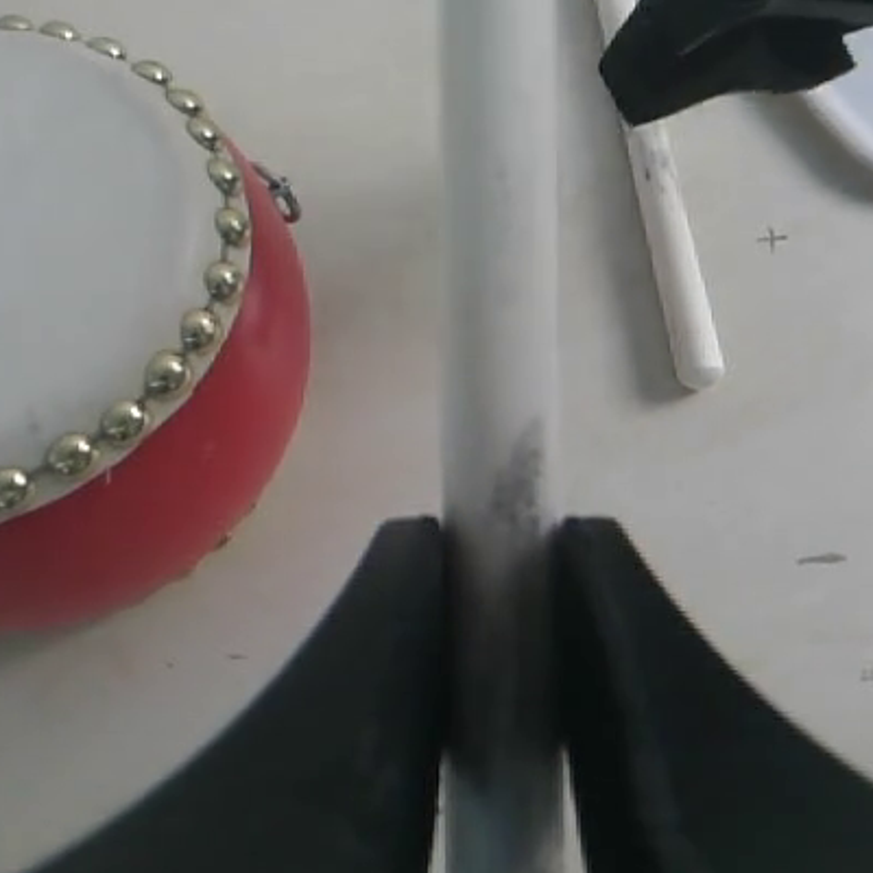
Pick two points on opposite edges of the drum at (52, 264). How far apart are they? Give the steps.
Physical size ~ 13.7 cm
Endpoints: (52, 22), (52, 625)
Size in the image = 625 - 22 = 603 px
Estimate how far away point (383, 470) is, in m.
0.312
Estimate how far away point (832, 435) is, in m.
0.326
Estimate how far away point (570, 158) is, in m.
0.366
